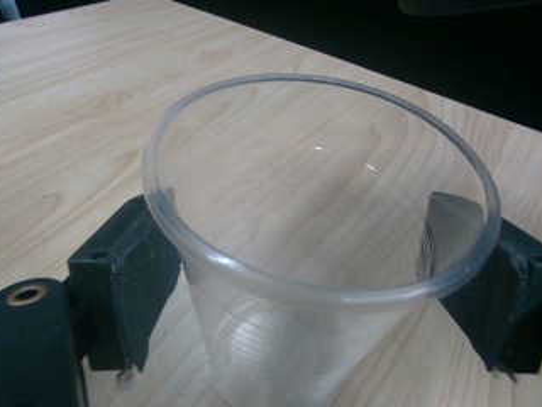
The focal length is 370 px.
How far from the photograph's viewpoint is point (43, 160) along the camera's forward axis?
0.21 metres

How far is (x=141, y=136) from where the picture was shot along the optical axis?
233mm

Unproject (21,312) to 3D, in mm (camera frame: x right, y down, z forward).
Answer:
(-42, 18, 60)

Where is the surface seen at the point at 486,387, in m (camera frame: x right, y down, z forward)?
(0.081, 0.069, 0.138)

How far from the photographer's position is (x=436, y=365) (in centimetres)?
14.2

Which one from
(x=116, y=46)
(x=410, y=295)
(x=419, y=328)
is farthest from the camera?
(x=116, y=46)

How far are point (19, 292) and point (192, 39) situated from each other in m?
0.34

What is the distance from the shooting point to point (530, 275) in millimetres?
69

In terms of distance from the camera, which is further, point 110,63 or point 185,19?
point 185,19

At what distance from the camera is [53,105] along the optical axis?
0.820 feet

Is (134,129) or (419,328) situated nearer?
(419,328)

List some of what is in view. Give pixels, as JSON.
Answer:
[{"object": "clear cup", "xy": [314, 246]}]

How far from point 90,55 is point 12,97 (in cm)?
8.4

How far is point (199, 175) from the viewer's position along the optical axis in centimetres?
10.6

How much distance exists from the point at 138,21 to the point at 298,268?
13.42 inches

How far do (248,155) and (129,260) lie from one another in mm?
66

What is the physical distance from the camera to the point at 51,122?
0.24 m

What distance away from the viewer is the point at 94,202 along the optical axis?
18.8cm
